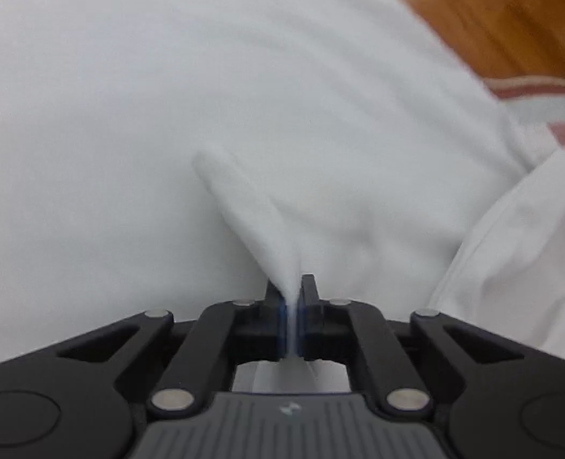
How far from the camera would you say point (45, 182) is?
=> Estimated at 21.1cm.
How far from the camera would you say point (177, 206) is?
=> Estimated at 21.9cm.
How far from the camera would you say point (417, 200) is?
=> Estimated at 24.1cm.
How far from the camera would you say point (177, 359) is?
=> Estimated at 7.8cm.
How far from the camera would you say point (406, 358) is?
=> Estimated at 7.7cm.
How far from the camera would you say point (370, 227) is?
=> Estimated at 22.5cm.
